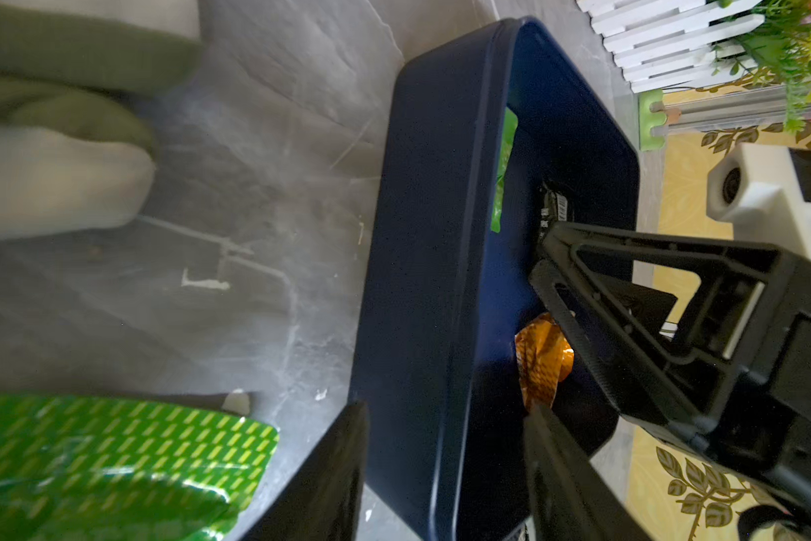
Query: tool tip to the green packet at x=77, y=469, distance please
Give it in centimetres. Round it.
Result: 9 centimetres
